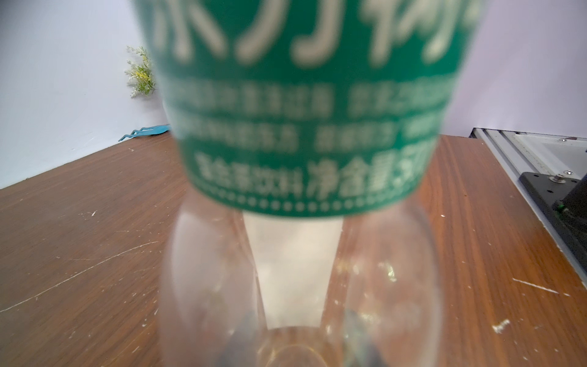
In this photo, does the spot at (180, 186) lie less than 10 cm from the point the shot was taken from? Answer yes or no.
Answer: no
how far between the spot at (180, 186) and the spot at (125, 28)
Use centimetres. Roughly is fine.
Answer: 41 cm
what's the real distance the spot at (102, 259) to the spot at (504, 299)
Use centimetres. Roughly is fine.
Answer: 37 cm
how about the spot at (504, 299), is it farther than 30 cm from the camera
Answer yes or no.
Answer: no
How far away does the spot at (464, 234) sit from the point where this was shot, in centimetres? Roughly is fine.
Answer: 22 cm
